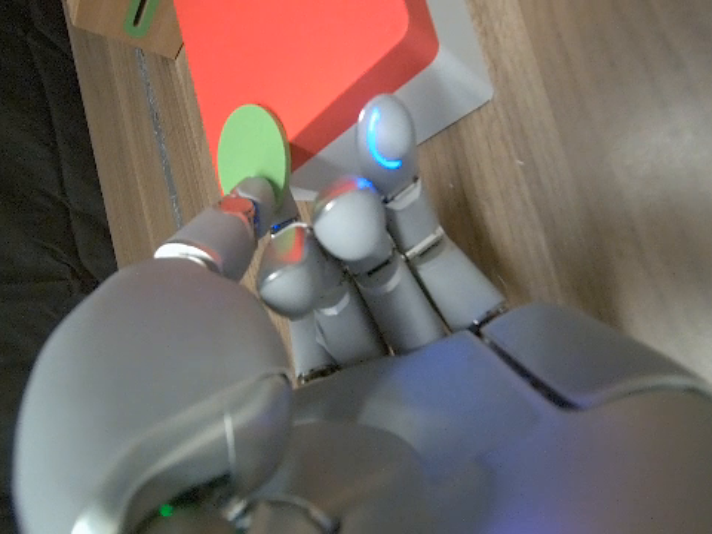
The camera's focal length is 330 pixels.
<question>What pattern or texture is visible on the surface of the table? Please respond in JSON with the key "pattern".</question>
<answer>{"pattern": "wood grain"}</answer>
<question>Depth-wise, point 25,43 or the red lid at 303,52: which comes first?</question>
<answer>The red lid at 303,52</answer>
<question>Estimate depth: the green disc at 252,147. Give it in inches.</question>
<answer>5.1 inches</answer>
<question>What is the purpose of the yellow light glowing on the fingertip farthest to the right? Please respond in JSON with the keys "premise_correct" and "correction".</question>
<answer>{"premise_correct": false, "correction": "The light on the rightmost fingertip is blue rather than yellow, and its purpose cannot be determined from the photo."}</answer>
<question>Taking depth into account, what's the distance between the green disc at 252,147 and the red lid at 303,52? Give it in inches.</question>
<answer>1.5 inches</answer>
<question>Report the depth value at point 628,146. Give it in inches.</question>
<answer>5.4 inches</answer>
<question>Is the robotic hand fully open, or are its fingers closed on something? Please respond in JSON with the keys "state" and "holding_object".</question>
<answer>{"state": "closed", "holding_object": true}</answer>
